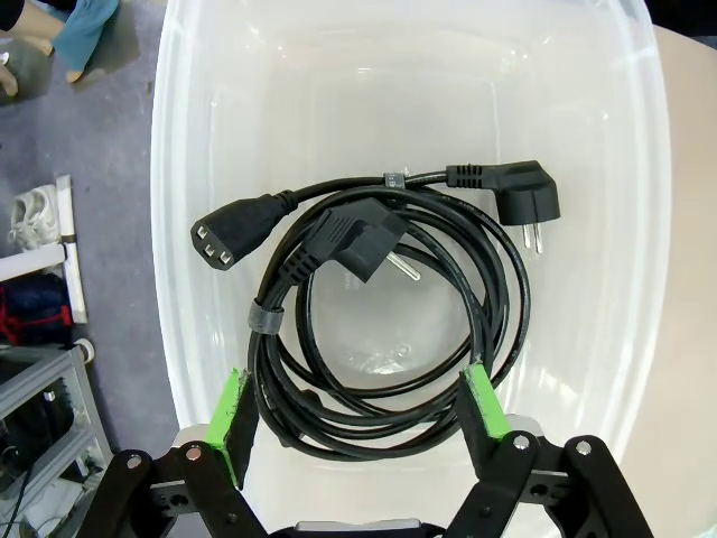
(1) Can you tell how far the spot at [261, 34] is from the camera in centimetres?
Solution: Approximately 20.2cm.
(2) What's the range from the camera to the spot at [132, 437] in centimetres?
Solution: Approximately 127.6cm.
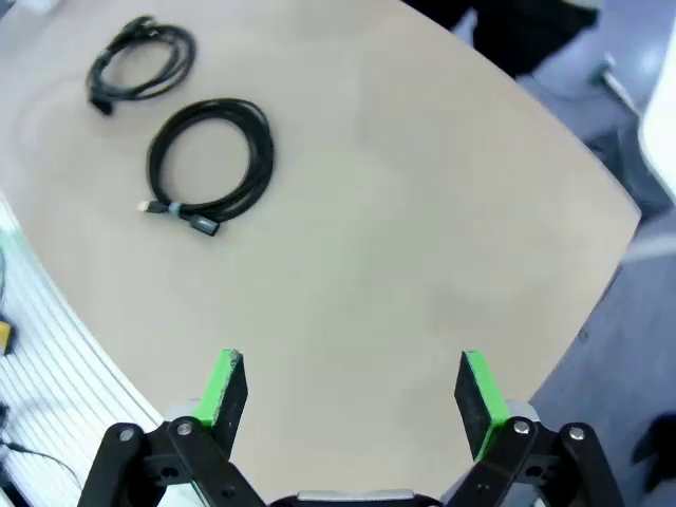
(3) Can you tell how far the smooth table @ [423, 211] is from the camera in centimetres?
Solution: Approximately 40.9cm.
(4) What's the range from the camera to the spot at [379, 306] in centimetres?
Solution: Approximately 40.1cm.
